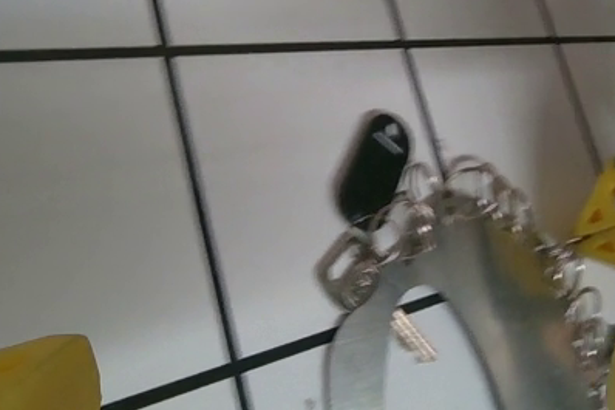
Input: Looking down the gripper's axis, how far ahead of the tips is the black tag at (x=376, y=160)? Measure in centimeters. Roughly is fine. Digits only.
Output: 13
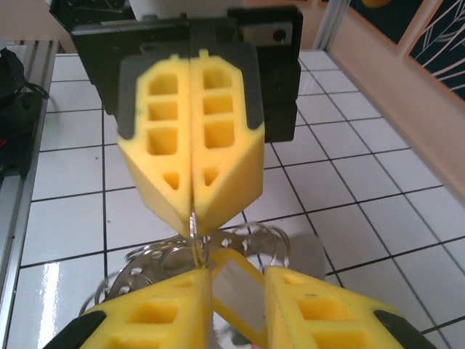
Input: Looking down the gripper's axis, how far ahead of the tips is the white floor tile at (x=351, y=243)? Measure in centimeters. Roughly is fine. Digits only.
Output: 28
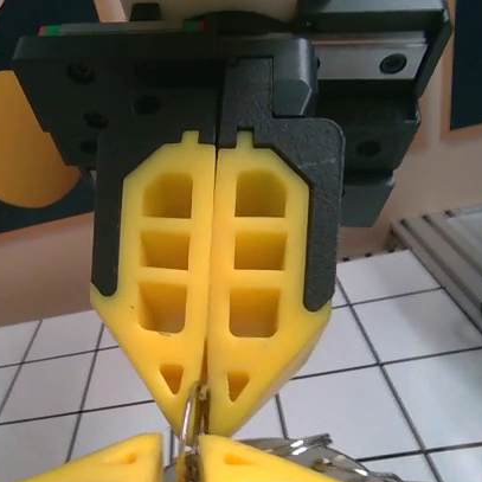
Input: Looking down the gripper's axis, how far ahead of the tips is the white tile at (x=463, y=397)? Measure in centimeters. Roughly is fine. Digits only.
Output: 24
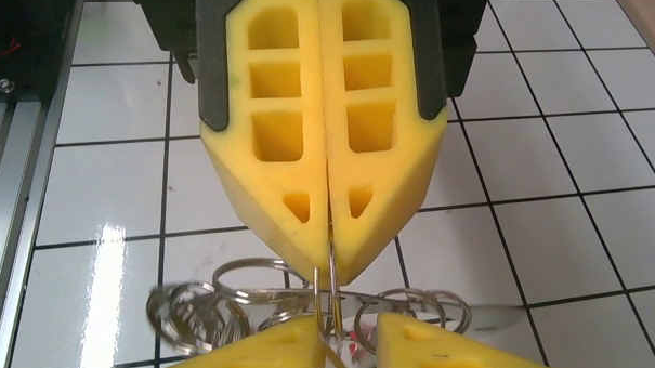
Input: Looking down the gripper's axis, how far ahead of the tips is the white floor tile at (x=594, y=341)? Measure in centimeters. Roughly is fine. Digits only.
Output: 19
